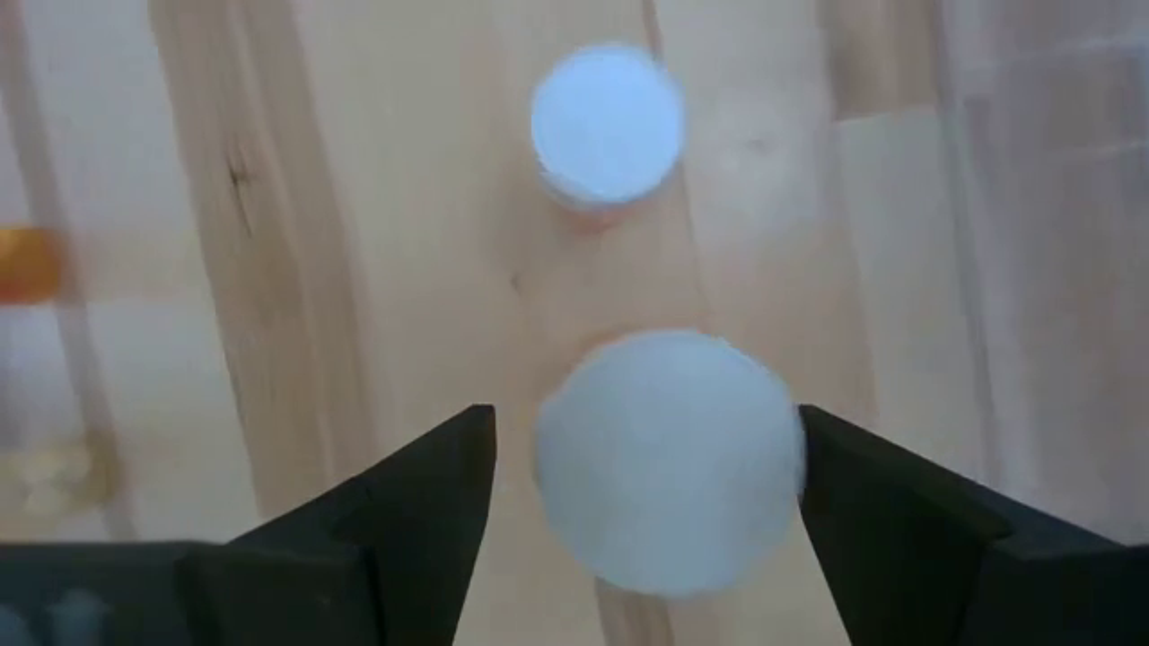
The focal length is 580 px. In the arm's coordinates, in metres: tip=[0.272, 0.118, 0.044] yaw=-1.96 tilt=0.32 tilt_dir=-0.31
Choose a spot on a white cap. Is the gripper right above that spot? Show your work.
White cap: at (668, 460)
Spot straight below the gripper: (634, 425)
Gap right in the picture: about 0.005 m
Gap up in the picture: about -0.003 m
Picture right, in the arm's axes = (cos(yaw), sin(yaw)) = (cos(-1.96), sin(-1.96)) = (-0.379, -0.925)
Picture up, in the arm's axes = (-sin(yaw), cos(yaw)) = (0.925, -0.379)
Move = gap right * picture right + gap up * picture up = 0.005 * (-0.379, -0.925) + (-0.003) * (0.925, -0.379) = (-0.005, -0.003) m
Target = tip + move = (0.272, 0.118) + (-0.005, -0.003) = (0.267, 0.115) m
Length of the move = sqrt((-0.005)^2 + (-0.003)^2) = 0.006 m
Lined up (within 0.02 m)? 0.006 < 0.02, so yes
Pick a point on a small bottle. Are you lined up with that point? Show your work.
Small bottle: at (607, 122)
Spot straight below the gripper: (634, 425)
Gap right in the picture: about -0.006 m
Gap up in the picture: about 0.056 m
Picture right, in the arm's axes = (cos(yaw), sin(yaw)) = (cos(-1.96), sin(-1.96)) = (-0.379, -0.925)
Picture up, in the arm's axes = (-sin(yaw), cos(yaw)) = (0.925, -0.379)
Move = gap right * picture right + gap up * picture up = -0.006 * (-0.379, -0.925) + 0.056 * (0.925, -0.379) = (0.054, -0.016) m
Target = tip + move = (0.272, 0.118) + (0.054, -0.016) = (0.326, 0.102) m
Length of the move = sqrt(0.054^2 + (-0.016)^2) = 0.056 m
Lined up (within 0.02 m)? 0.056 >= 0.02, so no
